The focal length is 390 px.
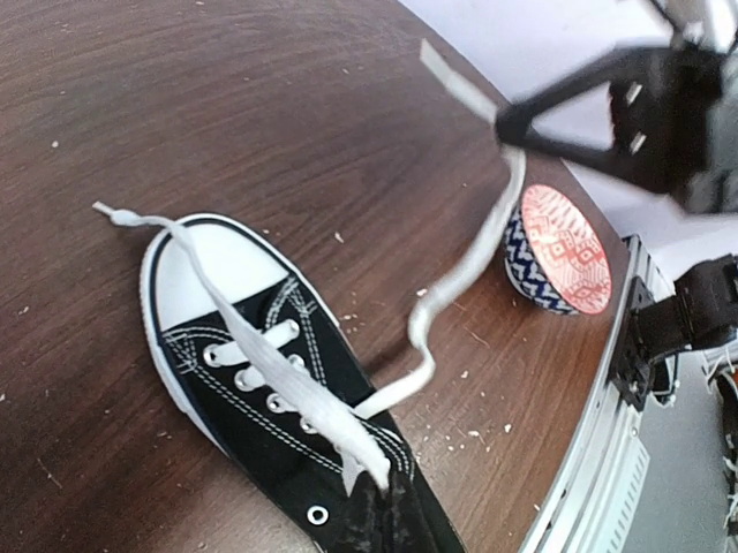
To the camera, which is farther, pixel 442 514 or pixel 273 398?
pixel 442 514

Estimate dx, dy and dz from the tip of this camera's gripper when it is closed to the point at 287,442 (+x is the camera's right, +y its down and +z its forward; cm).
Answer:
(-4.1, 1.4, 6.3)

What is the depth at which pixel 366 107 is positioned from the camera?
0.33 meters

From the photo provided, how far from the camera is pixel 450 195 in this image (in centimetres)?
32.9

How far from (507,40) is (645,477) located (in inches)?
23.64

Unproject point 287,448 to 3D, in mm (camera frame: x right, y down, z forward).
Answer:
(-39, 69, 155)

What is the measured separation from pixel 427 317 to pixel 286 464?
0.14 meters

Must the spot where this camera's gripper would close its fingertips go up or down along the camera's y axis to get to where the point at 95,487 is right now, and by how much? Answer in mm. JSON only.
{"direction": "down", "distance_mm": 41}

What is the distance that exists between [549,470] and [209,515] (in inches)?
9.55

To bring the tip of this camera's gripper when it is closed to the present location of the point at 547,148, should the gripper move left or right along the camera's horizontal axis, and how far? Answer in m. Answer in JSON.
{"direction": "right", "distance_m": 0.073}

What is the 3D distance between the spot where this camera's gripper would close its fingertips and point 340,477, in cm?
7.5

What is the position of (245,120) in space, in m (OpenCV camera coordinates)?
(-0.099, -0.124, 0.257)

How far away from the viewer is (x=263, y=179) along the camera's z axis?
24.5 cm

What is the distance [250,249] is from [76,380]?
0.11 m

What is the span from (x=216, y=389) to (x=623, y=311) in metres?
0.45

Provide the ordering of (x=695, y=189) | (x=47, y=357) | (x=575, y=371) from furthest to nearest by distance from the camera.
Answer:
1. (x=575, y=371)
2. (x=47, y=357)
3. (x=695, y=189)

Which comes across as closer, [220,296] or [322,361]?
[220,296]

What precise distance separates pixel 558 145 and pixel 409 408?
0.551ft

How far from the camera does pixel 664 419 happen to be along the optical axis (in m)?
0.37

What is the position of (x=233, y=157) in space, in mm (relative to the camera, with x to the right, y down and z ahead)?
(-98, -89, 240)

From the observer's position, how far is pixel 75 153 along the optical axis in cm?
18.4

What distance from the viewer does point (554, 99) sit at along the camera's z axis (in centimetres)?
13.9

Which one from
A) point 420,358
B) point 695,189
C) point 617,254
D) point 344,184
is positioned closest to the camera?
point 695,189

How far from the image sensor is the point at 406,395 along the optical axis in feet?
0.74

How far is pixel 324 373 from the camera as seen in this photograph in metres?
0.18

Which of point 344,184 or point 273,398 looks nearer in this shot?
point 273,398

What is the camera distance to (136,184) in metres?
0.20
